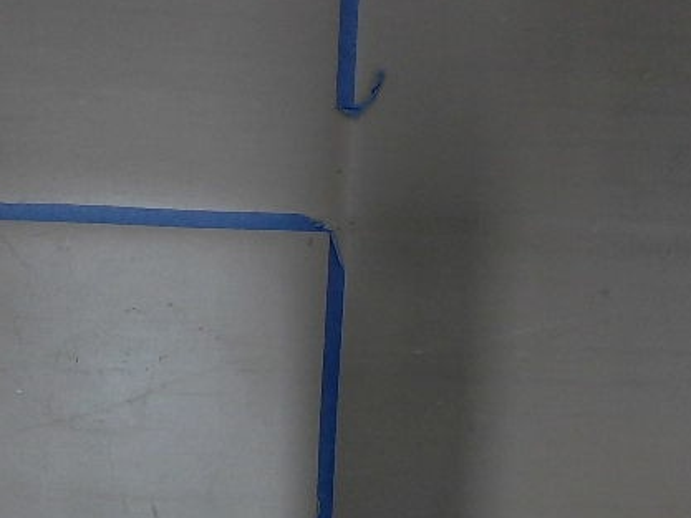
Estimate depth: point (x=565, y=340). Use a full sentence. The estimated depth of point (x=565, y=340) from the camera is 46.4 cm.
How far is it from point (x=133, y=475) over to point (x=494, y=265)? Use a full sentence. A straight line from point (x=133, y=475) to point (x=494, y=265) would be 25.2 cm long.
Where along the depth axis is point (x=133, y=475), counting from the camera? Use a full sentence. Measured from the camera, point (x=133, y=475) is 45.7 cm away.
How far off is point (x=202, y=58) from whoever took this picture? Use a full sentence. The camera sees point (x=202, y=58) at a depth of 42.8 cm.
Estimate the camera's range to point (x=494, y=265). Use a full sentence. Point (x=494, y=265) is at a depth of 45.5 cm.
